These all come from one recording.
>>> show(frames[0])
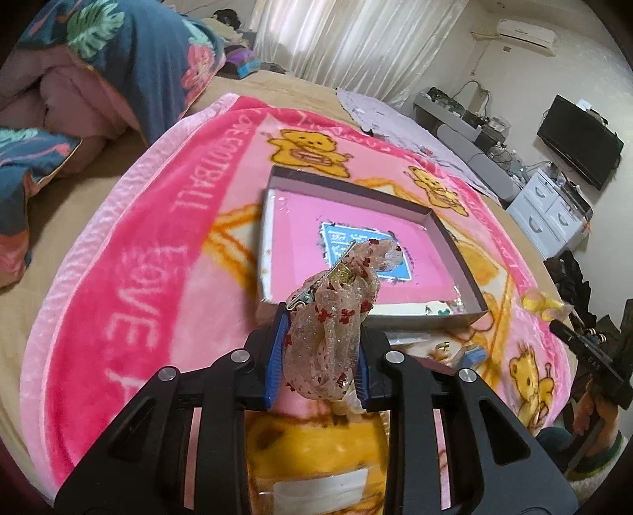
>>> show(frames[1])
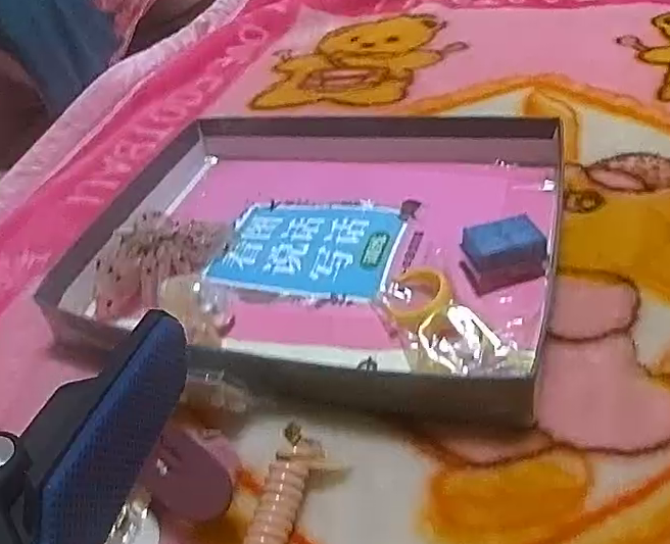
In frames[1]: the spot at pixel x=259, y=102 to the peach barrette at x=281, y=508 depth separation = 33cm.
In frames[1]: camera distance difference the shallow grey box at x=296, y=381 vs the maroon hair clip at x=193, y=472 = 4cm.
